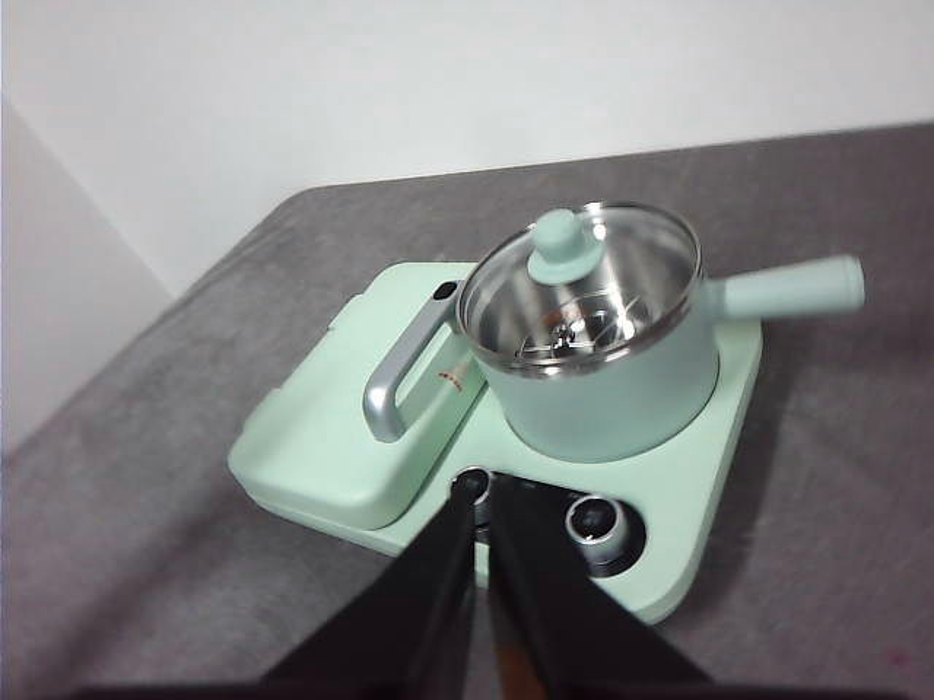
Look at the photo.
Input: How far apart sideways are the gripper tips and the stubby green handle at 825,285, and in what direction? Round it.
Output: 20 centimeters right
Input: If we only count the gripper's forward direction, how far is the stubby green handle at 825,285 from the fingertips? Round it.
Output: about 26 centimeters
Input: How far apart are the fingertips and the lid at 588,285? Round it.
Output: about 30 centimeters
